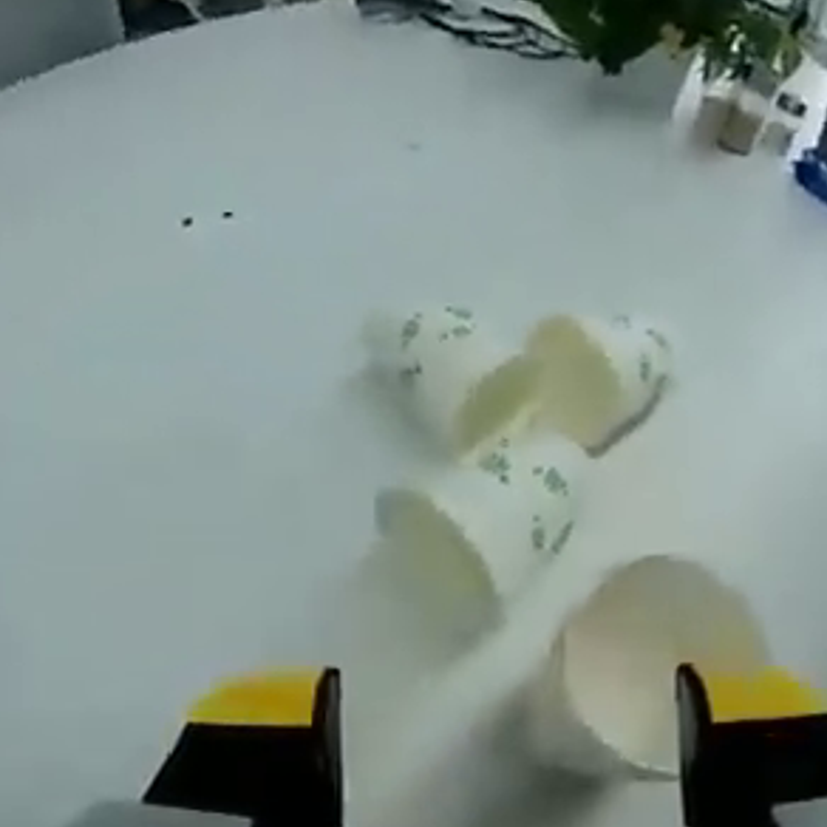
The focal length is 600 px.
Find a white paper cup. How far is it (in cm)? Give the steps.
Position in the image: (491, 519)
Opposite edges: (467, 463), (523, 584)
Size in pixels = √((523 − 467)² + (584 − 463)²) = 133 px
Real size ≈ 5.5 cm
Depth = focal length × real size / size in pixels = 600 × 5.5 / 133 = 24.8 cm
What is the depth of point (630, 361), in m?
0.309
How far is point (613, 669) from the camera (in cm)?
16.8
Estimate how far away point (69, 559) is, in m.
0.233
